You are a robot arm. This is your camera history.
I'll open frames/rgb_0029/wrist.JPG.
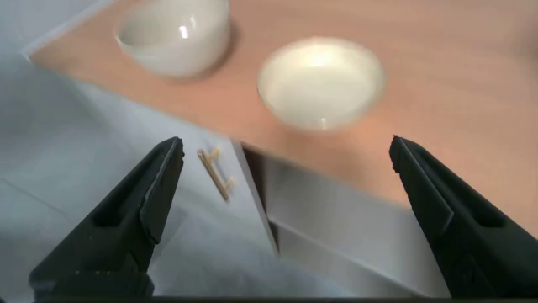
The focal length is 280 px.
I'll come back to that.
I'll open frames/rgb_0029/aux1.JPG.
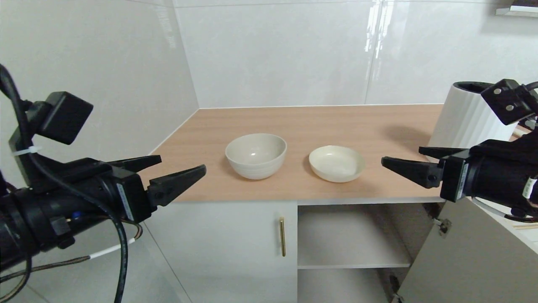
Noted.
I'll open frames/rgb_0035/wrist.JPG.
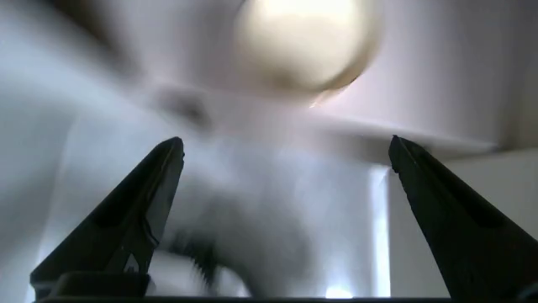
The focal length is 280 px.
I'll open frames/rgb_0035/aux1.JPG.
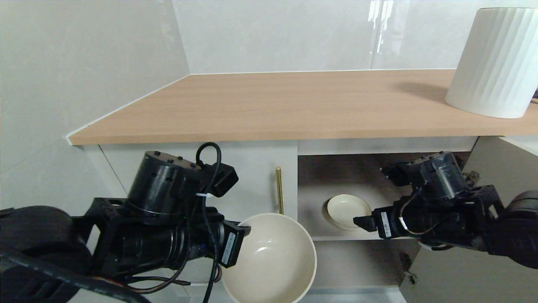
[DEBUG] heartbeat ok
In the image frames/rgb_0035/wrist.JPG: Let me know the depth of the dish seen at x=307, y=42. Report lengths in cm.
about 35.5 cm
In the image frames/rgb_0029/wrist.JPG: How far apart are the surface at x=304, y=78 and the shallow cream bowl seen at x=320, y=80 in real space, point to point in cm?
about 2.2 cm
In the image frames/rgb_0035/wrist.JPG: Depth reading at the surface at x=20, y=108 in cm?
about 61.2 cm
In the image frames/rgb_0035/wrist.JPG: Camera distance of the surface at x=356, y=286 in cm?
about 66.0 cm
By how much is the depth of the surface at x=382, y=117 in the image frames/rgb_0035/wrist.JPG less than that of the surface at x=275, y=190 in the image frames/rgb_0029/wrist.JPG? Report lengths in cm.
33.3 cm
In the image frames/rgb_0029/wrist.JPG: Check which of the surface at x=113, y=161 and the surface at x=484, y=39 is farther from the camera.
the surface at x=113, y=161
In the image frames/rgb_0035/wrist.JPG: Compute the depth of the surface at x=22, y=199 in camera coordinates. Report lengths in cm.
about 66.3 cm
